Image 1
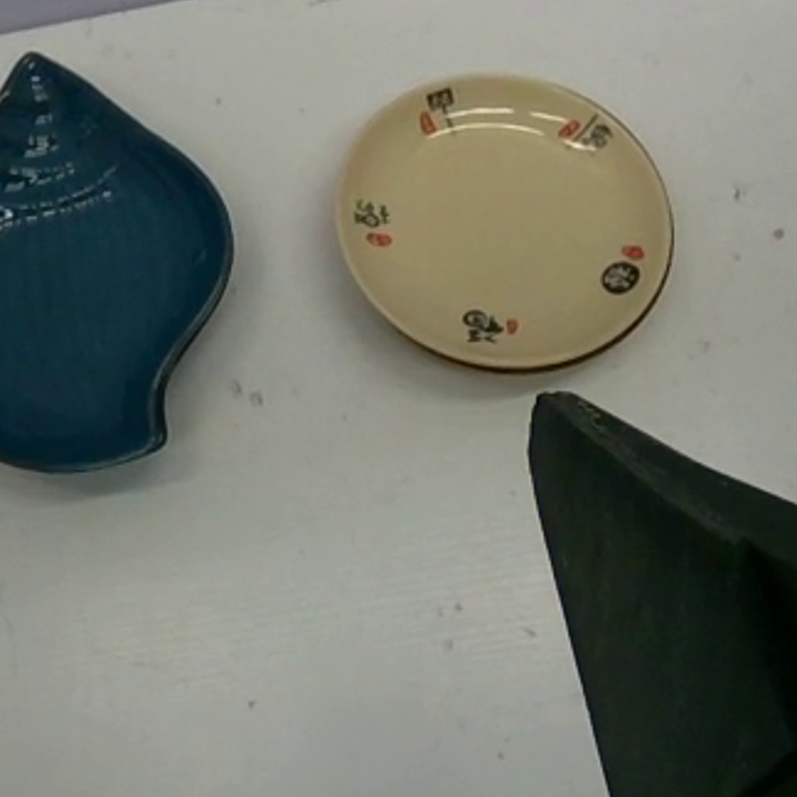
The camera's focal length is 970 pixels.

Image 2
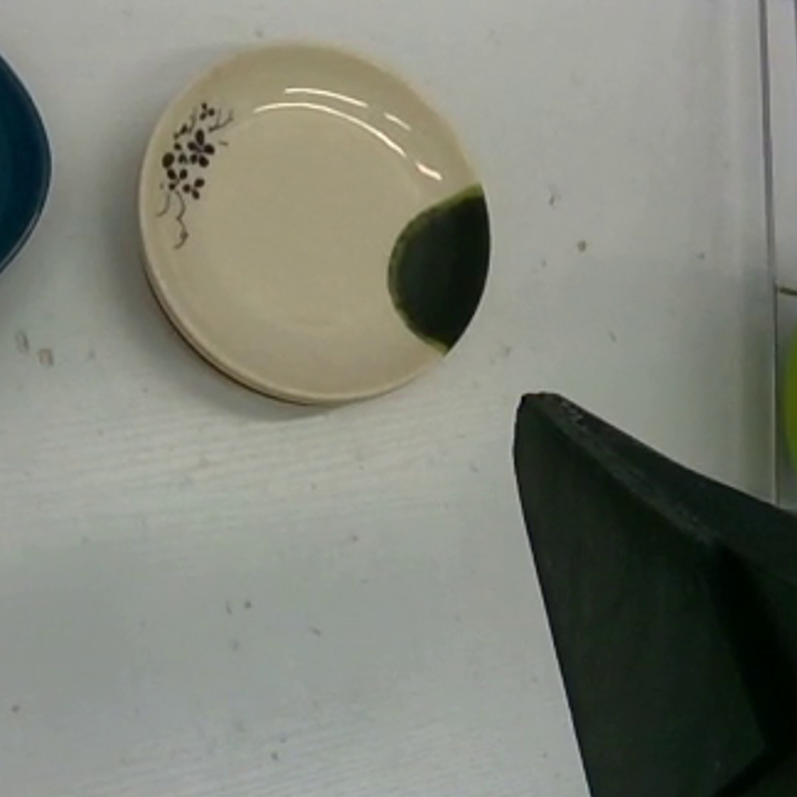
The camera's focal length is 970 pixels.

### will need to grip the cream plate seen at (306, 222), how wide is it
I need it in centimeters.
14.8

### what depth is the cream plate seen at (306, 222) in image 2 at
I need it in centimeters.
40.3

